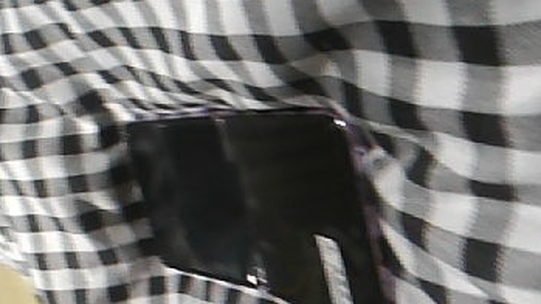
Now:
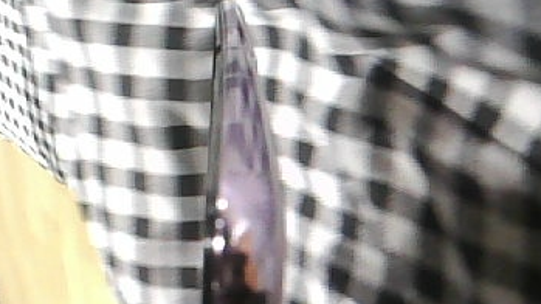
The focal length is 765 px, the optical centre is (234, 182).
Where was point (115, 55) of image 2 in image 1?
[28, 165]
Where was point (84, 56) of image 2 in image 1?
[6, 171]
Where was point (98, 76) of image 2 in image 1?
[19, 184]
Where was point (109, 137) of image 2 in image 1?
[40, 232]
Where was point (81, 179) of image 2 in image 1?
[30, 272]
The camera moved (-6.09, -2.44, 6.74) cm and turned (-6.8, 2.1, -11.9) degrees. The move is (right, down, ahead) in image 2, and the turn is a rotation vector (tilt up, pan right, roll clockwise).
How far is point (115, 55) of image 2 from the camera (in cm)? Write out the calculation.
Match in image 1: (28, 165)
Lens distortion: small
Corrected for the turn = (28, 165) rotated by (6.8, -2.1, 11.9) degrees = (13, 27)
Parallax in x = 13 − 115 = -102 px
Pixels from centre = 13 − 234 = -221 px
Depth = (focal length × move right − pixels from centre × move ahead) / parallax = (765 × (-6.09) − (-221) × 6.74) / (-102) = (-4658.85 − (-1489.54)) / (-102) = -3169.31 / (-102) = 31.1 cm
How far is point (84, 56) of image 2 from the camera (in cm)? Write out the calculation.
Match in image 1: (6, 171)
Lens distortion: small
Corrected for the turn = (6, 171) rotated by (6.8, -2.1, 11.9) degrees = (-11, 28)
Parallax in x = -11 − 84 = -95 px
Pixels from centre = -11 − 234 = -245 px
Depth = (focal length × move right − pixels from centre × move ahead) / parallax = (765 × (-6.09) − (-245) × 6.74) / (-95) = (-4658.85 − (-1651.3)) / (-95) = -3007.55 / (-95) = 31.7 cm
